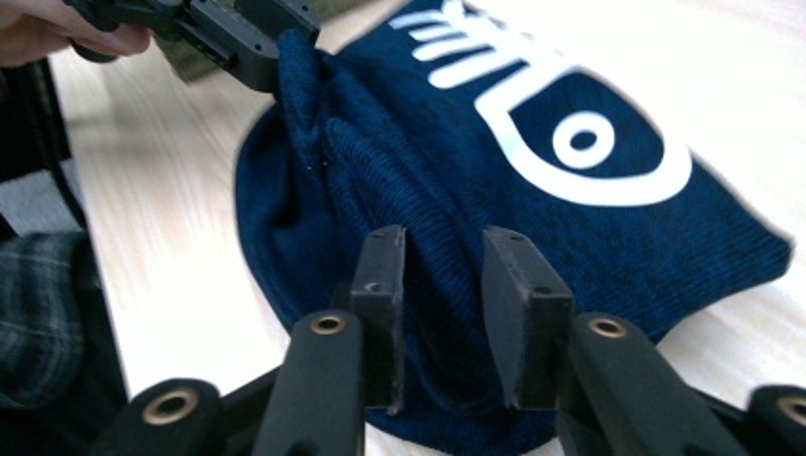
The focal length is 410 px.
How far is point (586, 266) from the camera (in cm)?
12.1
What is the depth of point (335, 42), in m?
0.324
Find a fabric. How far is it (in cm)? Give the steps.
Pixel: (40, 320)
Endpoints: (43, 236), (43, 405)
Size in the image = 405 − 236 = 169 px
Actual size ≈ 10.8 cm
Distance from the camera = focal length × actual size / size in the image = 410 × 10.8 / 169 = 26.2 cm
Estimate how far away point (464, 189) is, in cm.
13.4
